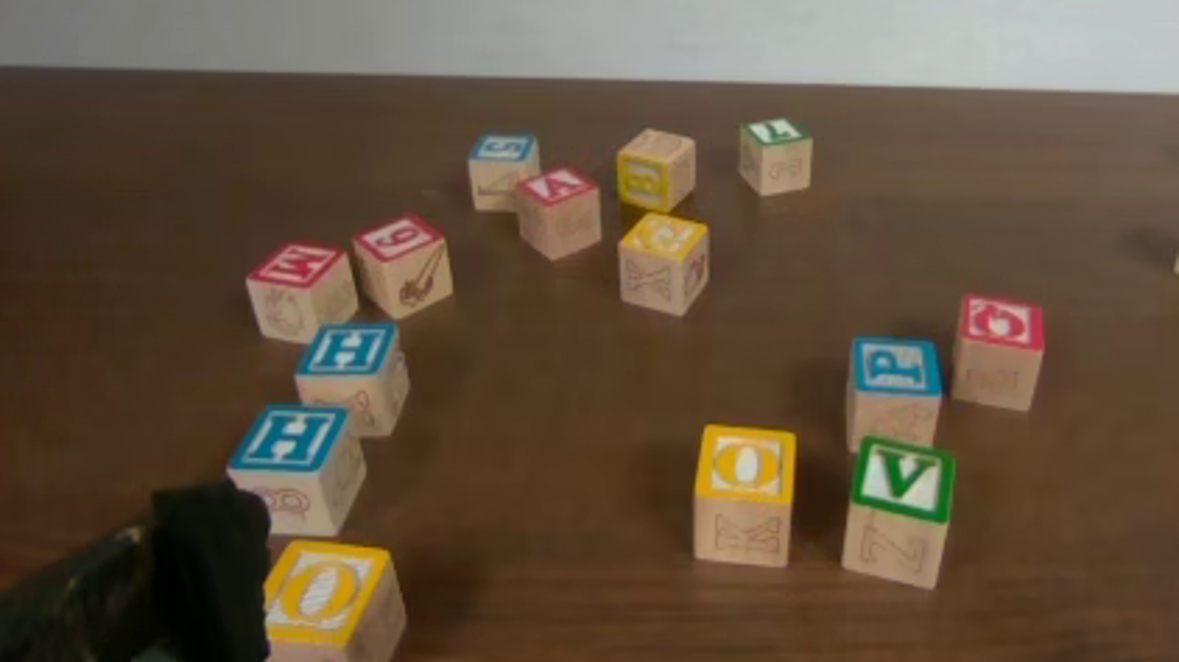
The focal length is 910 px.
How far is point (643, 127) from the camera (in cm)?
56.6
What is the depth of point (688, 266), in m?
0.396
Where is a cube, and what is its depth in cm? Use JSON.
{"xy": [747, 453], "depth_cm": 29.0}
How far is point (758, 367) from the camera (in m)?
0.373
